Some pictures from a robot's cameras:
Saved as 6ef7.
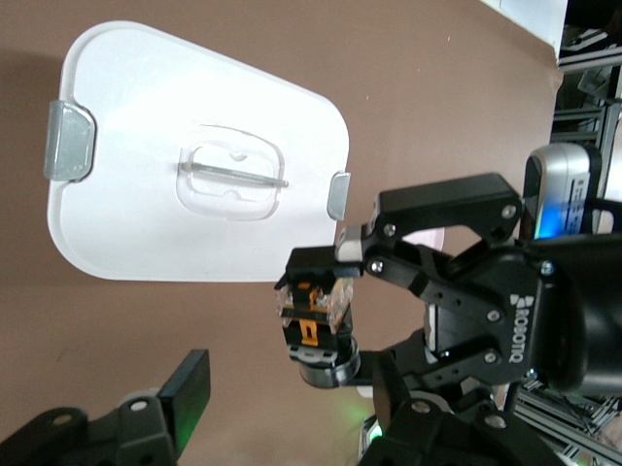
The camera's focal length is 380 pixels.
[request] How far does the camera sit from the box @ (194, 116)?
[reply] 373 millimeters
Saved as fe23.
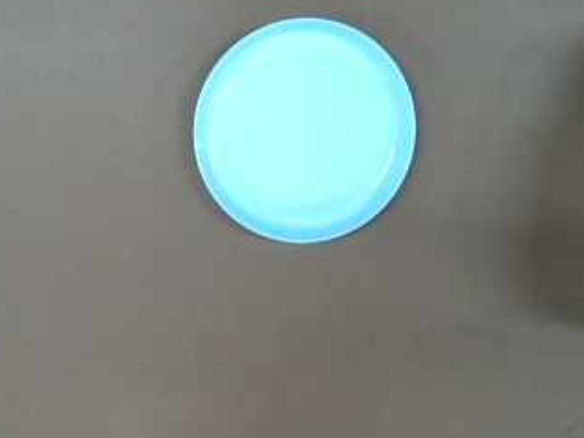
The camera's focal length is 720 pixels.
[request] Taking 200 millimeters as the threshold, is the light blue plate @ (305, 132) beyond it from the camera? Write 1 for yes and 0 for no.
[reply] 1
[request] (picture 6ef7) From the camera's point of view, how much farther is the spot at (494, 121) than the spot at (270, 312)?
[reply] 337 millimeters
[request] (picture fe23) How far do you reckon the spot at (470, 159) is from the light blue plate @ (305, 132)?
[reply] 144 millimeters
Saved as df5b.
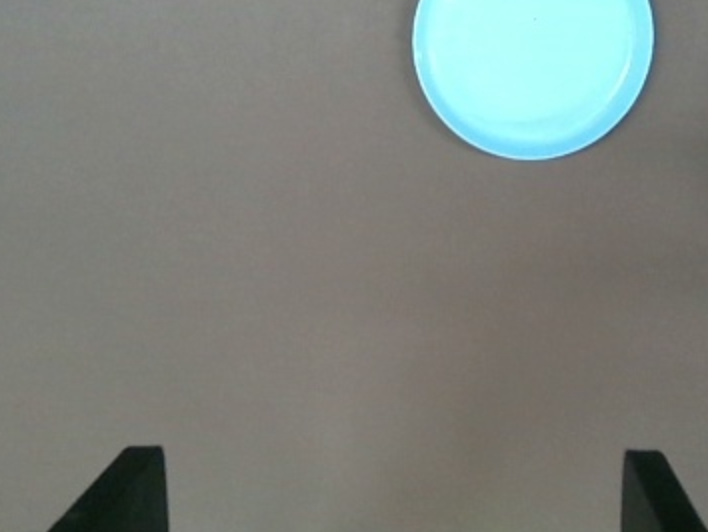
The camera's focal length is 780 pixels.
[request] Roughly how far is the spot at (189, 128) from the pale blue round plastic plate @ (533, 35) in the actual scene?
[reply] 293 millimeters
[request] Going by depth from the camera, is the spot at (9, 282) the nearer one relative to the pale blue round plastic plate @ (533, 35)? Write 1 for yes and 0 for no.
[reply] 0
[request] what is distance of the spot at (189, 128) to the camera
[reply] 658 millimeters
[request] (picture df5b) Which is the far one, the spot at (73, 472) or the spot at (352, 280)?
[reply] The spot at (73, 472)
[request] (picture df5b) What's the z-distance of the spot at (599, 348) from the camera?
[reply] 662 millimeters
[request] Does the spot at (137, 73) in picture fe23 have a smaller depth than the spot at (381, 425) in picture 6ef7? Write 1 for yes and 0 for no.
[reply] 0
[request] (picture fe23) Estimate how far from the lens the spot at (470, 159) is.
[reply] 641 millimeters
